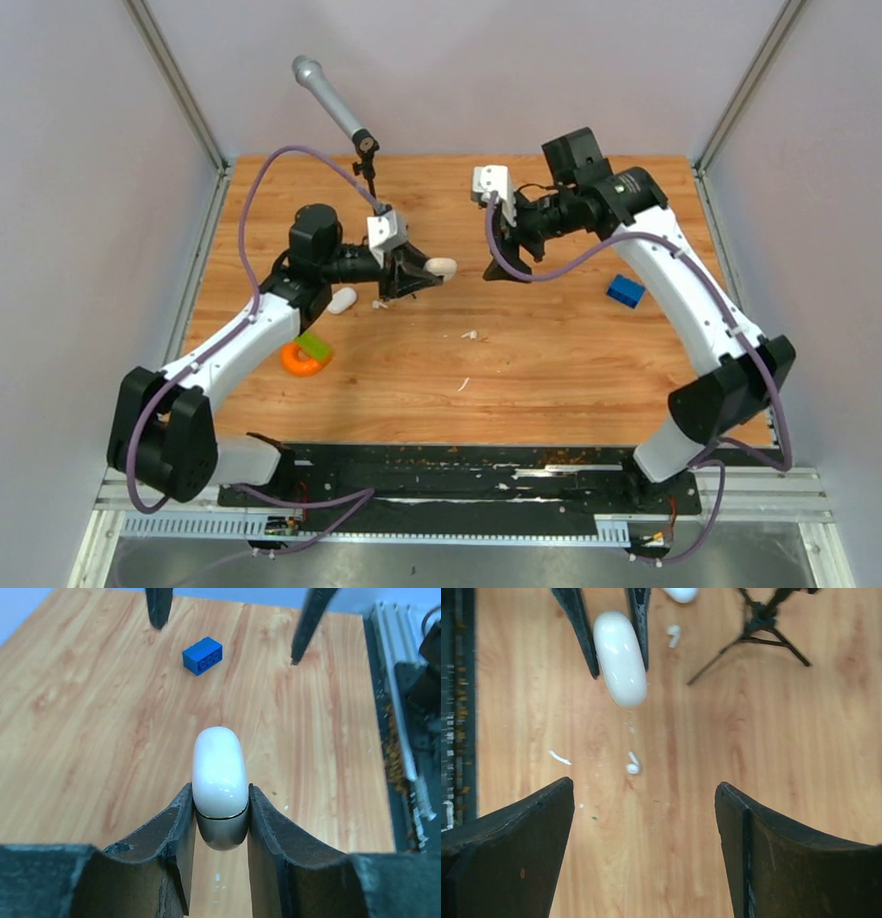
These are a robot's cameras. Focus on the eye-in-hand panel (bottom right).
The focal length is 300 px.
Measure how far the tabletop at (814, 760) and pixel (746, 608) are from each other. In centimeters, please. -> 24.8
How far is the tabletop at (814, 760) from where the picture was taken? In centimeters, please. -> 44.1
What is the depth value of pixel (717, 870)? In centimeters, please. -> 41.8
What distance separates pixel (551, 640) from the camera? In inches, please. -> 16.3
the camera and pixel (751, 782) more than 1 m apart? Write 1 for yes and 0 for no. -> 0
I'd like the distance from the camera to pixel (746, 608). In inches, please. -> 17.3
